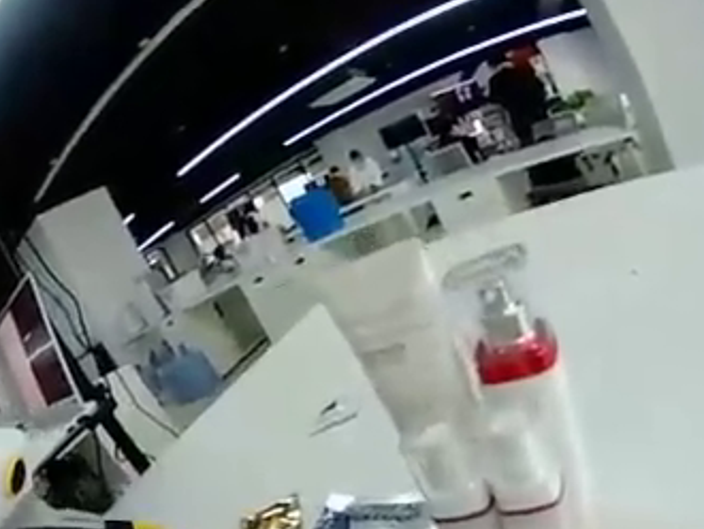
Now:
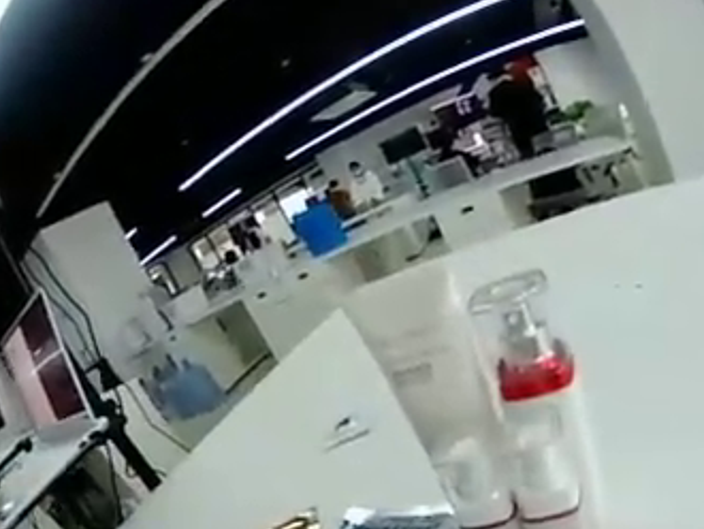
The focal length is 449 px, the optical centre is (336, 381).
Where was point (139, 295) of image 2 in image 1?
[136, 280]
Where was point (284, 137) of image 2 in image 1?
[282, 123]
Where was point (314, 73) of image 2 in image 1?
[312, 60]
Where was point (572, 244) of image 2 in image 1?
[567, 229]
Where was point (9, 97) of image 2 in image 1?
[5, 83]
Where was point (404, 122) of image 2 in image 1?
[404, 109]
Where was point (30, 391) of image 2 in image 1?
[22, 377]
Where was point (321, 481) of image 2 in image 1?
[304, 466]
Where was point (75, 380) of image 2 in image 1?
[64, 366]
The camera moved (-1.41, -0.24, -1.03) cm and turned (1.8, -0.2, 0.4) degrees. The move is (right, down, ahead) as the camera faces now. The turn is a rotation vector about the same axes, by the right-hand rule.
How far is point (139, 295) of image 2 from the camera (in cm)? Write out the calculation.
In image 1: (136, 280)
Lens distortion: too large to triangulate
Estimated depth: about 400.9 cm
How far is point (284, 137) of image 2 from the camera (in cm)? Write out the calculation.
In image 1: (282, 123)
Lens distortion: too large to triangulate
Estimated depth: about 507.9 cm
